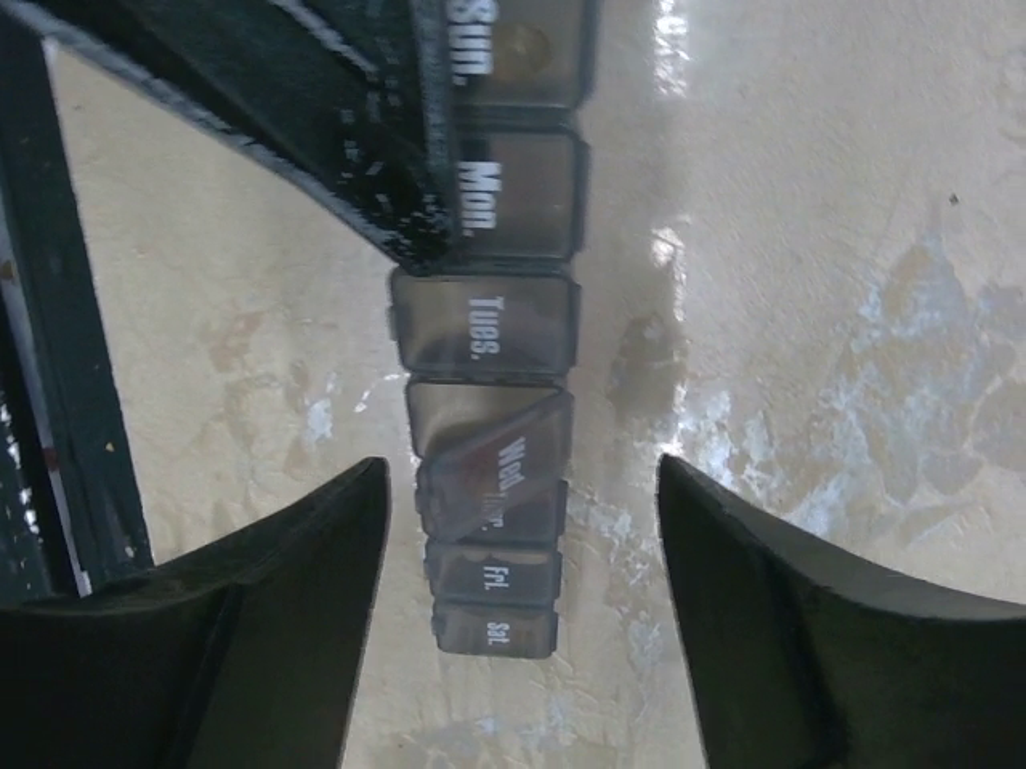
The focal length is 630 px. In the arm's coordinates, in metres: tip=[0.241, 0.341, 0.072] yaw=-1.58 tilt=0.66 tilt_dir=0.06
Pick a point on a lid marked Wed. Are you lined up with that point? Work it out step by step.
Lid marked Wed: at (510, 444)
Where the gripper would land if lowered straight down: (520, 464)
Error right in the image ≈ -0.002 m
Error up in the image ≈ 0.006 m
Image right, in the arm's axes = (cos(yaw), sin(yaw)) = (cos(-1.58), sin(-1.58)) = (-0.009, -1.000)
Image up, in the arm's axes = (-sin(yaw), cos(yaw)) = (1.000, -0.009)
Move = error right * image right + error up * image up = -0.002 * (-0.009, -1.000) + 0.006 * (1.000, -0.009) = (0.006, 0.002) m
Goal = tip + move = (0.241, 0.341) + (0.006, 0.002) = (0.247, 0.343) m
Distance to move = sqrt(0.006^2 + 0.002^2) = 0.006 m
Lined up (within 0.02 m)? 0.006 < 0.02, so yes
